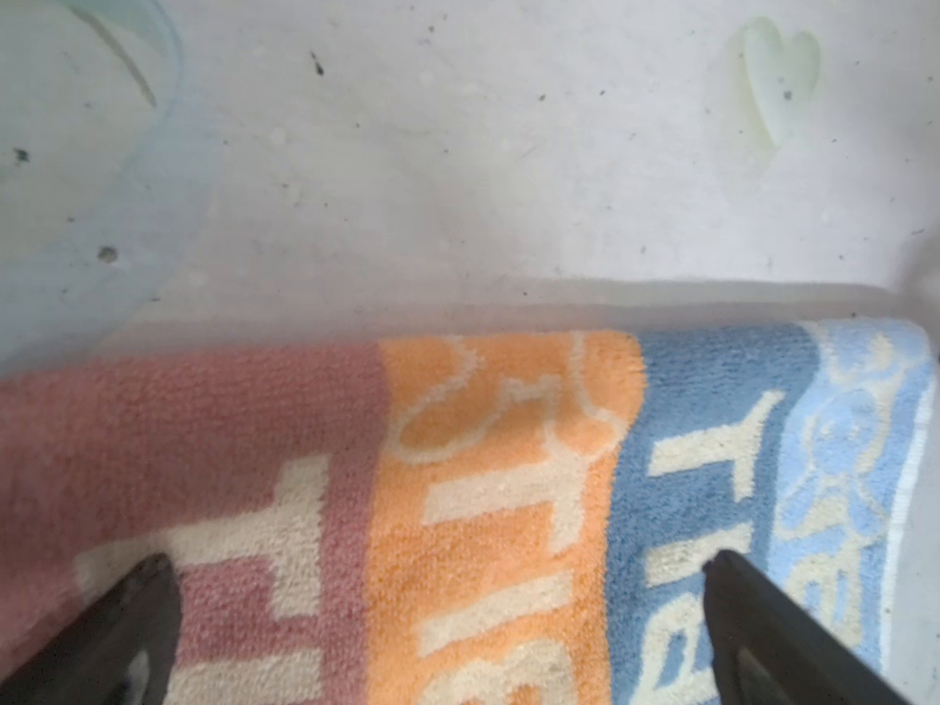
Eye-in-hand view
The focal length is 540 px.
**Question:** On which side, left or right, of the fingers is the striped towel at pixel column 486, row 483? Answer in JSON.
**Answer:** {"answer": "right"}

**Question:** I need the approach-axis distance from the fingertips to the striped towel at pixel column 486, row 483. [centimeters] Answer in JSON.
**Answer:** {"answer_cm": 2.7}

